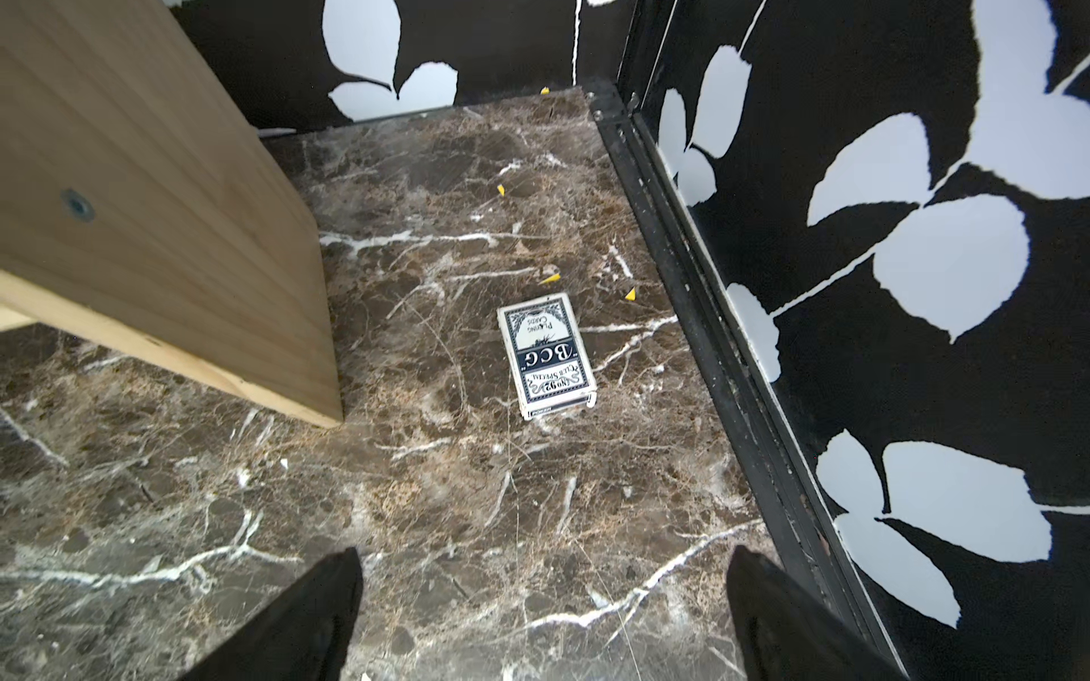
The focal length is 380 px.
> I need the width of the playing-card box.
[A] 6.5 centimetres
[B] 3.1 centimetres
A
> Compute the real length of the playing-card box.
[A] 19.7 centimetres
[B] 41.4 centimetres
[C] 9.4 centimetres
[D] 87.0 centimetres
C
